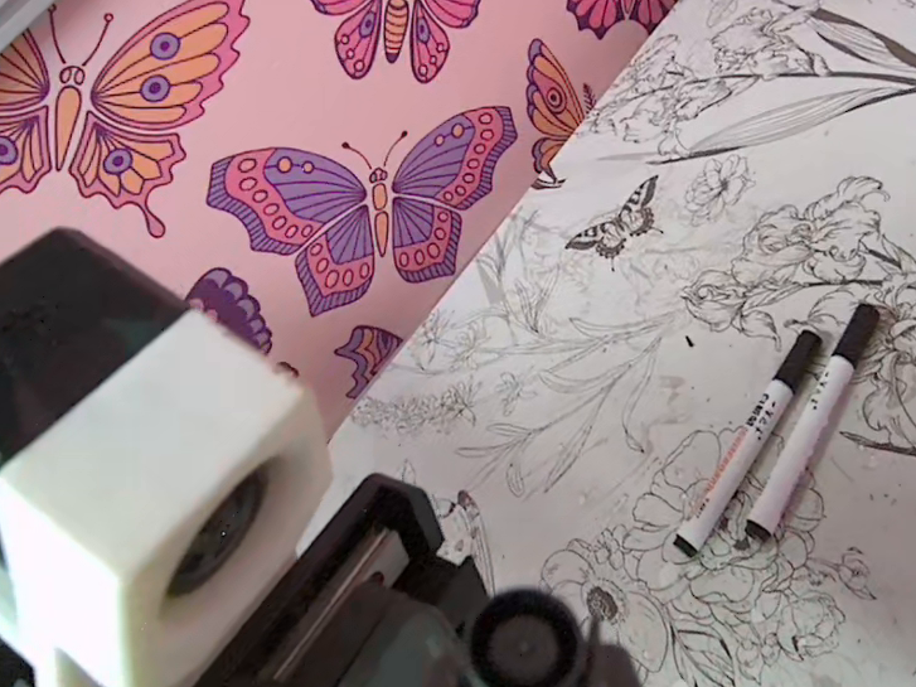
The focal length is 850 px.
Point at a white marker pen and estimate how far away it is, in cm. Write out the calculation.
Location: (783, 386)
Opposite edges: (683, 552), (814, 331)
Apparent span = sqrt((814 - 683)^2 + (552 - 331)^2) = 257 px
True span ≈ 13.7 cm
Depth = focal length * true span / apparent span = 850 * 13.7 / 257 = 45.3 cm
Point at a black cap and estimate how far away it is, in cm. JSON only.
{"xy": [866, 313], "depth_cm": 47.6}
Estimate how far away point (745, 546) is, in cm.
44.0
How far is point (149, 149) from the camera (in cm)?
67.7
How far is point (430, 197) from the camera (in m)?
0.814
